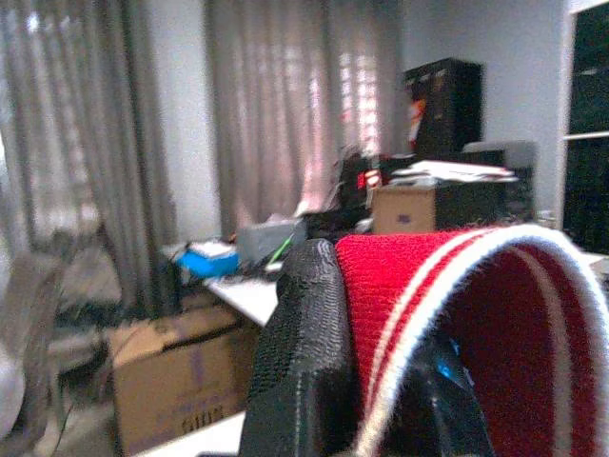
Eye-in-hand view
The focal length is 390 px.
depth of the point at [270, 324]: 6.8 cm
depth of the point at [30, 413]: 102.1 cm
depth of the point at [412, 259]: 6.4 cm
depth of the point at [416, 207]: 96.3 cm
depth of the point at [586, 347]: 6.6 cm
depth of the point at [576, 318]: 6.6 cm
